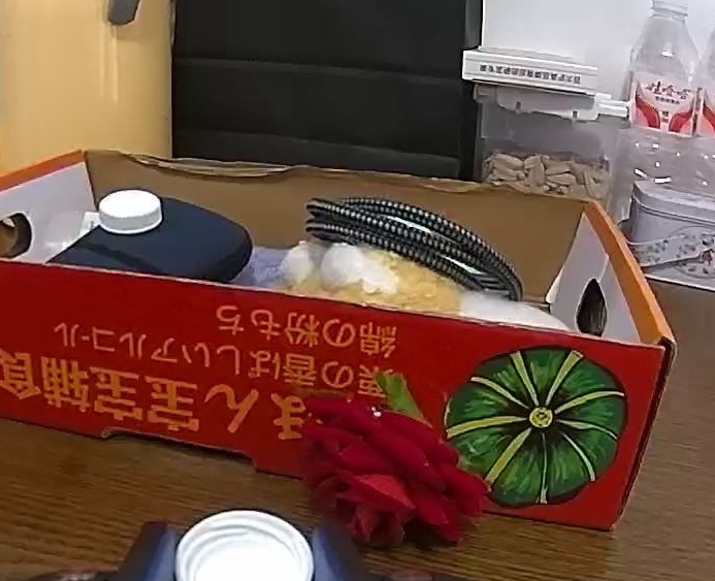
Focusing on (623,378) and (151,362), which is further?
(151,362)

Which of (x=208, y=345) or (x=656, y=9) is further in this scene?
(x=656, y=9)

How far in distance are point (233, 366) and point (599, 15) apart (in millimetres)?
542

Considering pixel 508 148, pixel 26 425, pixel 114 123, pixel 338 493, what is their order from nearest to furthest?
1. pixel 338 493
2. pixel 26 425
3. pixel 114 123
4. pixel 508 148

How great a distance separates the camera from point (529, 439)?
242 millimetres

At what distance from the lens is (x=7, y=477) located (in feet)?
0.81

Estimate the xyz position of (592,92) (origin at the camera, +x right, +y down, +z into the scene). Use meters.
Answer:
(0.169, -0.141, 0.514)

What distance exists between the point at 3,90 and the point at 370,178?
0.962 feet

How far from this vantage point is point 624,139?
0.61 meters

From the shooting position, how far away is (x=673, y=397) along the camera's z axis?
1.188 feet

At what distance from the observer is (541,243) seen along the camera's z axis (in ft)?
1.46

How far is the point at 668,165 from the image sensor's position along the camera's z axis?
1.998ft

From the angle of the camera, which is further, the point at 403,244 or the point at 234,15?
the point at 234,15

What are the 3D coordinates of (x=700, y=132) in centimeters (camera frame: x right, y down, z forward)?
(29.2, -13.6, 59.6)

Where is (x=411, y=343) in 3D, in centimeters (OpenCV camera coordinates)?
(1.7, 1.6, 23.8)

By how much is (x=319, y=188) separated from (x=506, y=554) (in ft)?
0.92

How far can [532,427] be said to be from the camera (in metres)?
0.24

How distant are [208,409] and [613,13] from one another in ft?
1.81

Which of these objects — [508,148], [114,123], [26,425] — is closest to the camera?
[26,425]

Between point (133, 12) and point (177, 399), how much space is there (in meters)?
0.34

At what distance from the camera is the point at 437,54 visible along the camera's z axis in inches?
22.54

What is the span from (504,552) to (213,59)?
0.51m

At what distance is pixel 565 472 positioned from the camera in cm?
24.3
